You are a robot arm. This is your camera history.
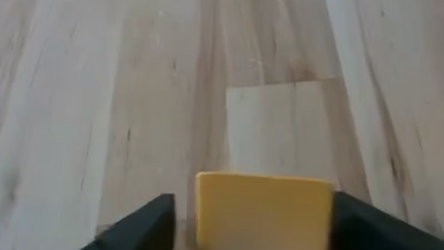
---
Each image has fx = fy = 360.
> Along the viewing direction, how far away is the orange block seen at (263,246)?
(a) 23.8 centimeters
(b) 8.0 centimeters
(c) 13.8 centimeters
b
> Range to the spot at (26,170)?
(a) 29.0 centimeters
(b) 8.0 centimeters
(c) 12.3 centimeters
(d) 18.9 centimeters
c
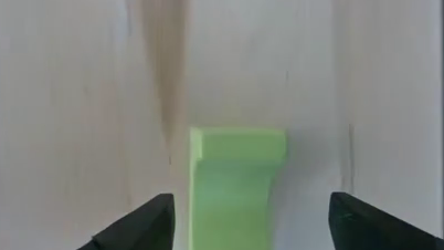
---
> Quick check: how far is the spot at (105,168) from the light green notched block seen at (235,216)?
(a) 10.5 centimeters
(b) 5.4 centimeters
b
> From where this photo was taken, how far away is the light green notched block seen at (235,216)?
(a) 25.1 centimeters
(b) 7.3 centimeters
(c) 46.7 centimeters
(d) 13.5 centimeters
d
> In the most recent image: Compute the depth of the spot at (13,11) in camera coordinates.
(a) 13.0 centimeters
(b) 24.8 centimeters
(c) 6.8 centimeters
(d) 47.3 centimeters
a
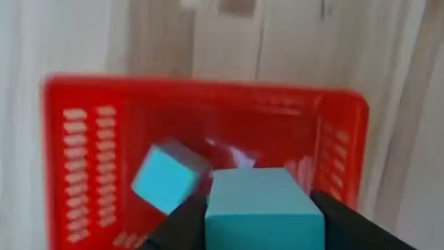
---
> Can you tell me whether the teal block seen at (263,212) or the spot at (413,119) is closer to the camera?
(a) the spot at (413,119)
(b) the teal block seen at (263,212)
b
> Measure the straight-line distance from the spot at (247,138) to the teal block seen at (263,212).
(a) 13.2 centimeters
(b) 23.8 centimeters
a
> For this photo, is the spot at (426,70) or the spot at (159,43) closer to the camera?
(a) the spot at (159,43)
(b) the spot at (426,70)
b
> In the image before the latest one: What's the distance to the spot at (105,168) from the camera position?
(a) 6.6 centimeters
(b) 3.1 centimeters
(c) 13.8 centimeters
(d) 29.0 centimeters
c
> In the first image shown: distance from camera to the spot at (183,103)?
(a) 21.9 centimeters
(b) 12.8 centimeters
b
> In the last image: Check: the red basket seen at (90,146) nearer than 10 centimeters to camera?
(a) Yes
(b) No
b
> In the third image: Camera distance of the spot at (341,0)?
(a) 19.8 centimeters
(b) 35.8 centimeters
a
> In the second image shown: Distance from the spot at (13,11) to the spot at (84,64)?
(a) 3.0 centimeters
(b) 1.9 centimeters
a
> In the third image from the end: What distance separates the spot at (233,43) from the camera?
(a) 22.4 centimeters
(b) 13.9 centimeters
b
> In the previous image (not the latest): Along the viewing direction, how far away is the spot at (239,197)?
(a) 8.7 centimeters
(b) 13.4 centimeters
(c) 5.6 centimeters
b
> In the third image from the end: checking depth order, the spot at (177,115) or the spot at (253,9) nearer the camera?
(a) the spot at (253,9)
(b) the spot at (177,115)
b
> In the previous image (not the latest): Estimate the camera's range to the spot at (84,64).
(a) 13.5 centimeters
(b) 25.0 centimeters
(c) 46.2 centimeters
a
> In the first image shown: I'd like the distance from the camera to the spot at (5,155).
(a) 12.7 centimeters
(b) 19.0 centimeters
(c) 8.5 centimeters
a
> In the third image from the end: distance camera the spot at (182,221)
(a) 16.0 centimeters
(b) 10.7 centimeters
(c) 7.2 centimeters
b
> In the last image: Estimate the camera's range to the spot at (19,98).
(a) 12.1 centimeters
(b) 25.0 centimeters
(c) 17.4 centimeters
b
